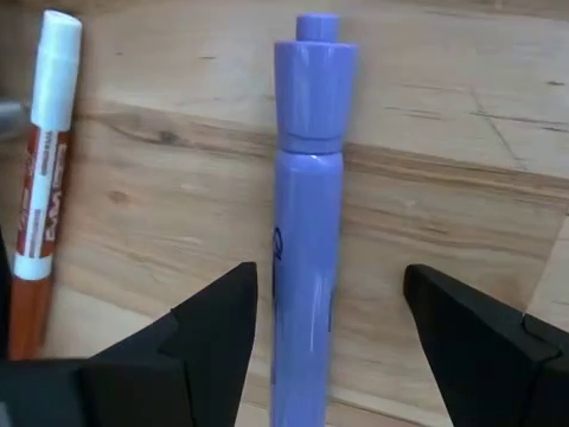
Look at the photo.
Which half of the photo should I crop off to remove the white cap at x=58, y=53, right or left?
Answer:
left
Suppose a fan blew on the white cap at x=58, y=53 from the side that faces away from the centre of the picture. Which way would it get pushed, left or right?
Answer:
right
